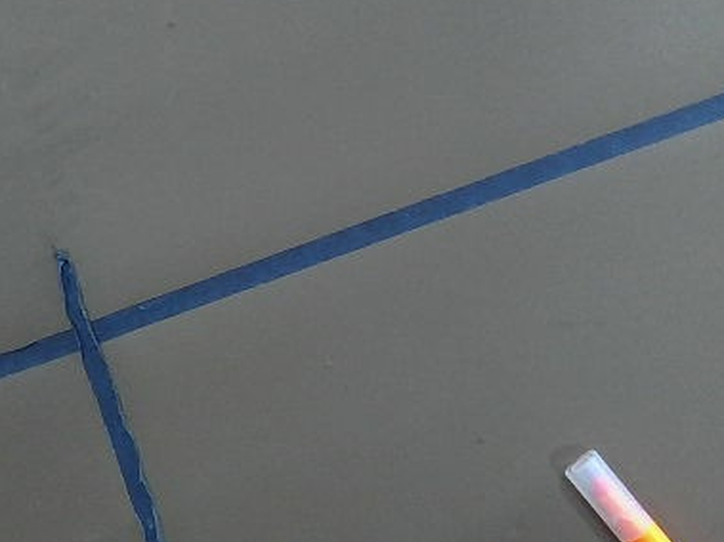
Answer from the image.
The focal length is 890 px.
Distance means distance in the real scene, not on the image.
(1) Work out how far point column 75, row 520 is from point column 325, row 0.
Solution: 241 mm
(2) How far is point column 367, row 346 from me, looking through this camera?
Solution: 368 mm
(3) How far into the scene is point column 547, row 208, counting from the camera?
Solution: 370 mm
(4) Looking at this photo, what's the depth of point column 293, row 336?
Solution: 369 mm
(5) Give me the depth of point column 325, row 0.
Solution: 379 mm
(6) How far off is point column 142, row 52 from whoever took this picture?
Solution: 380 mm
